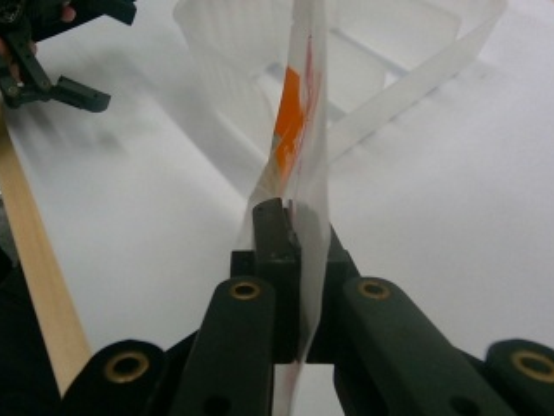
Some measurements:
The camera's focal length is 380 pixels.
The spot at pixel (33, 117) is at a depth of 35 cm.
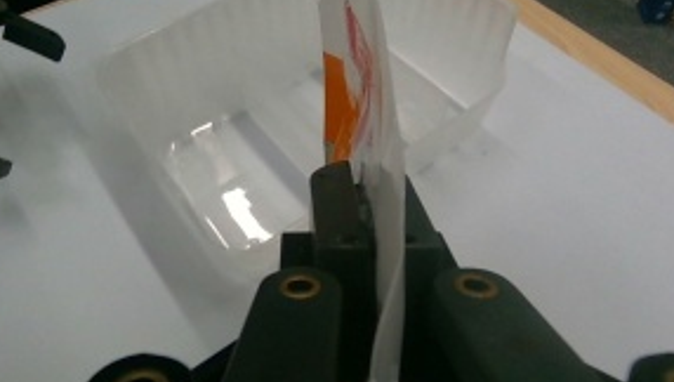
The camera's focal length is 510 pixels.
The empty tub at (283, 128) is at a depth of 38 cm.
